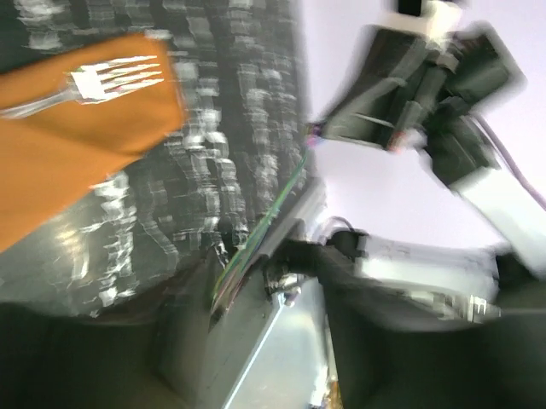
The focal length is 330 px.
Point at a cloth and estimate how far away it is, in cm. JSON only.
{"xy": [60, 151], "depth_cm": 21.0}
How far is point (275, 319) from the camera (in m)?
0.599
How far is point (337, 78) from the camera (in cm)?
74.8
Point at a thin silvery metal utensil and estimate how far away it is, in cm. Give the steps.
Location: (97, 83)
Endpoints: (76, 70), (83, 103)
Size in pixels = sqrt((83 - 76)**2 + (103 - 70)**2) = 34 px
Real size ~ 2.3 cm
Distance from the camera = focal length * real size / size in pixels = 330 * 2.3 / 34 = 22.3 cm
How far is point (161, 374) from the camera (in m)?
0.068
